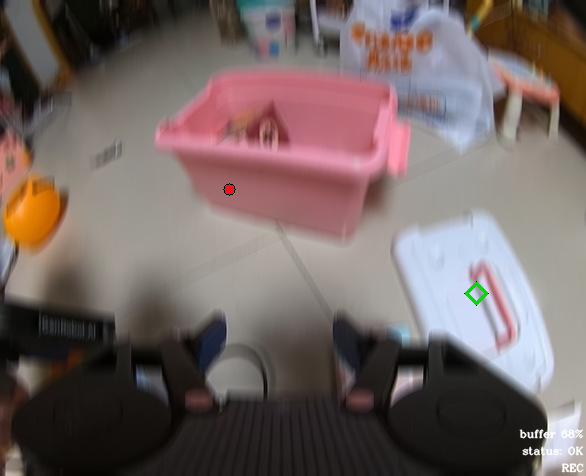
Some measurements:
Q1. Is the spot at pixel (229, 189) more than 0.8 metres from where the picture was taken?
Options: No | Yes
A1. No

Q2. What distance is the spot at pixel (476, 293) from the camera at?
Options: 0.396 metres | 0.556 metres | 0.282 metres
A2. 0.282 metres

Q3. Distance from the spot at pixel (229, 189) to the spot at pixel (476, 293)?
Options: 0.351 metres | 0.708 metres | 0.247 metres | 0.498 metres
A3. 0.351 metres

